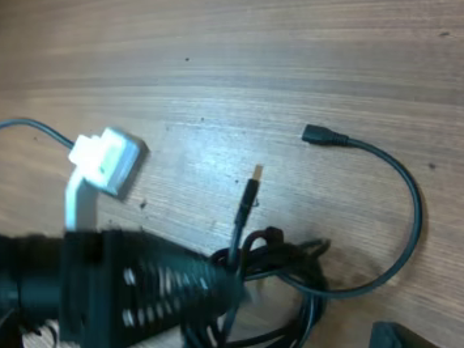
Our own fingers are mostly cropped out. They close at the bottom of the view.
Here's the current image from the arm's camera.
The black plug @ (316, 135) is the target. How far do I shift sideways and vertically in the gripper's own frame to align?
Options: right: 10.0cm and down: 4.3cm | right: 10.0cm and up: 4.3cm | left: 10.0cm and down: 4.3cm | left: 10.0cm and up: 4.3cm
right: 10.0cm and down: 4.3cm
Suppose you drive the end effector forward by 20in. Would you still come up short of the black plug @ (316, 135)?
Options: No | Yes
No
